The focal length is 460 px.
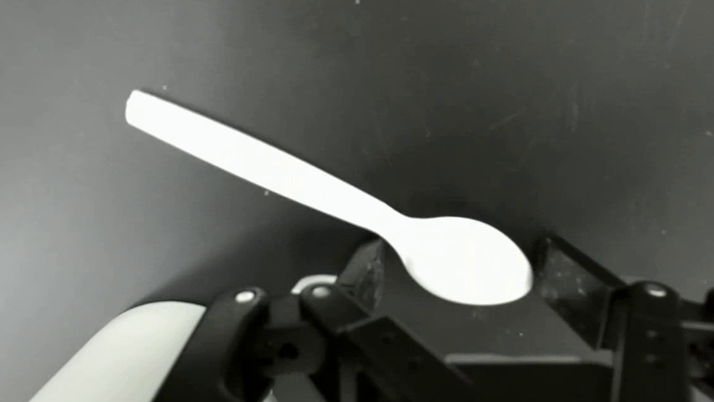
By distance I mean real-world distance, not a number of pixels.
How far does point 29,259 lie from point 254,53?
10.8cm

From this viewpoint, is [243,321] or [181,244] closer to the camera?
[243,321]

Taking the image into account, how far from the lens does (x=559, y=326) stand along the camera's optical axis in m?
0.173

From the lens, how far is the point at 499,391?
0.083 metres

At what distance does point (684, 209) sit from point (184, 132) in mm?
169

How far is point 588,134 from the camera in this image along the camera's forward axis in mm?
145

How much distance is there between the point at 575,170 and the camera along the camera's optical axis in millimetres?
150

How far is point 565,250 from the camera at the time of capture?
0.144 metres

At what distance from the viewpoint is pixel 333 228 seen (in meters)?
0.159

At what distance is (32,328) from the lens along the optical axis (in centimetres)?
17.6

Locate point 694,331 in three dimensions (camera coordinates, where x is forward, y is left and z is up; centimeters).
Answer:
(10.7, -8.1, -3.2)

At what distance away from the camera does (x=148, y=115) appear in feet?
0.477

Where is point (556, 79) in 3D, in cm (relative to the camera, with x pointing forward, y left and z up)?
(13.9, -6.1, 3.7)

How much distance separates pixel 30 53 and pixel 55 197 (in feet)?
0.149

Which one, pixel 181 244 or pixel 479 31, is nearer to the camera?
pixel 479 31

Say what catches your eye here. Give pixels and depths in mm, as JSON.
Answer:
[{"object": "white spoon", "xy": [331, 193], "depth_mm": 154}]

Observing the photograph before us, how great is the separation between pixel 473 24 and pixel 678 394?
0.105m

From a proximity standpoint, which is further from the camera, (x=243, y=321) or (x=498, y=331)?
(x=498, y=331)
